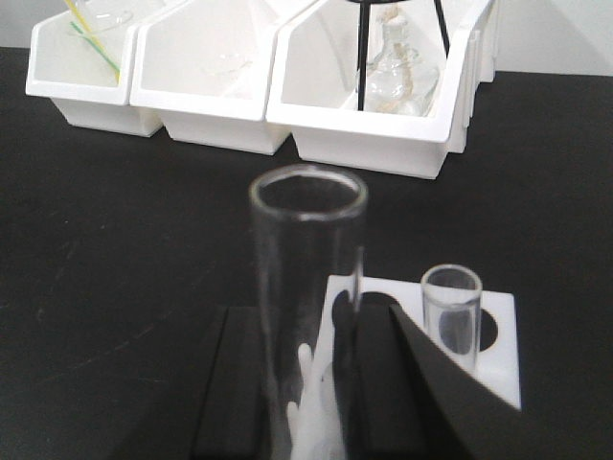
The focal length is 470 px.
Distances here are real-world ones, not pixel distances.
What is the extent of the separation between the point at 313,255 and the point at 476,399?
0.115 feet

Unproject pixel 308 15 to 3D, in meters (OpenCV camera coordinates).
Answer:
(0.001, -0.177, 0.422)

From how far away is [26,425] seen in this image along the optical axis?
0.917 feet

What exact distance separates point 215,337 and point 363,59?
0.350 m

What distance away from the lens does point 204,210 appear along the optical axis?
0.413m

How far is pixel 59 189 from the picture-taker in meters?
0.473

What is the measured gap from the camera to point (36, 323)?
1.119 ft

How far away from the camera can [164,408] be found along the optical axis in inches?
2.94

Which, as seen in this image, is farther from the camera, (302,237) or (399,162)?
(399,162)

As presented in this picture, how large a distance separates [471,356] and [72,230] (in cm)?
36.9

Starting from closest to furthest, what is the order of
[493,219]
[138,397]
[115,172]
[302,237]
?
[302,237], [138,397], [493,219], [115,172]

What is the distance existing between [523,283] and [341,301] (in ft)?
0.830

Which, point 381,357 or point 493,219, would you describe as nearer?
point 381,357

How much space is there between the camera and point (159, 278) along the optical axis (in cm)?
35.8

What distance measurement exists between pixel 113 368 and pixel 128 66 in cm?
30.3

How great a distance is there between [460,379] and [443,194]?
0.315 m

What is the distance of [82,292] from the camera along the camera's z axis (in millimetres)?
358

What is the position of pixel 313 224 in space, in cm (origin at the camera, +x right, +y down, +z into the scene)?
(0.1, 0.2, 8.1)

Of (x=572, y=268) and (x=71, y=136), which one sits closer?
(x=572, y=268)

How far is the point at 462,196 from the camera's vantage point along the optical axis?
1.236 ft

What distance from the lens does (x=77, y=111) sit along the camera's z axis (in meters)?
0.548

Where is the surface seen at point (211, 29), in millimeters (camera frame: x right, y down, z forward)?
(-109, -211, 539)

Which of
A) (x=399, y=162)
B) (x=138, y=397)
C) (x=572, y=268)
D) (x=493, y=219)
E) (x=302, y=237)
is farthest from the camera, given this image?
(x=399, y=162)
